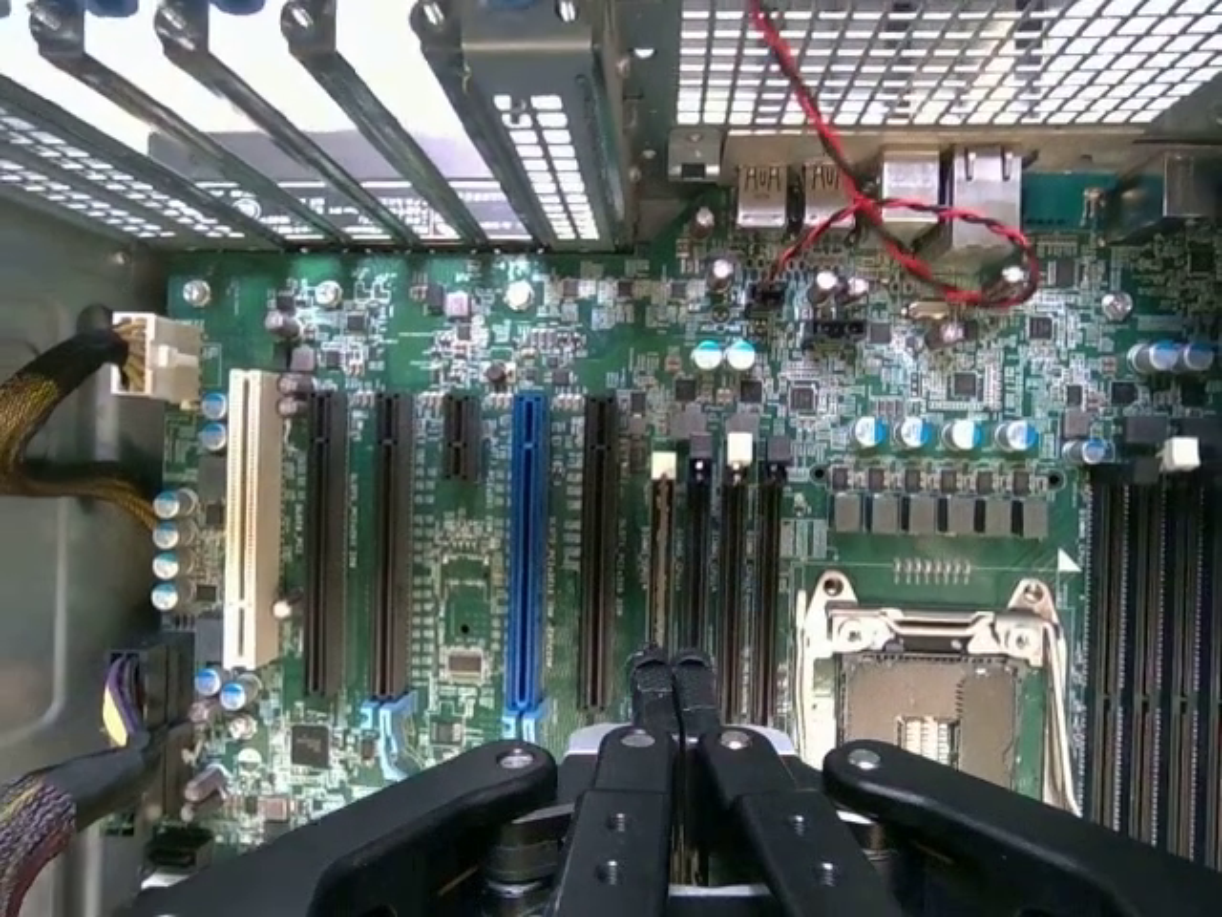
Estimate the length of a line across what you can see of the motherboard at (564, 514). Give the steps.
Actual span ≈ 27.0 cm
Endpoints: (158, 527), (1090, 498)
Apparent span = √((1090 − 158)² + (527 − 498)²) = 932 px
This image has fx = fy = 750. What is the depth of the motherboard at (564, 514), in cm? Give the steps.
Depth = focal length × actual span ÷ apparent span = 750 × 27.0 ÷ 932 = 21.7 cm
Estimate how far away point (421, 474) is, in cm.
22.5
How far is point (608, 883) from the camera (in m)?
0.074
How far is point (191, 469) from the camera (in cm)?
22.8
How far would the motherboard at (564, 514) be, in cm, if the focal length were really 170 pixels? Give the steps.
Depth = focal length × actual span ÷ apparent span = 170 × 27.0 ÷ 932 = 4.9 cm
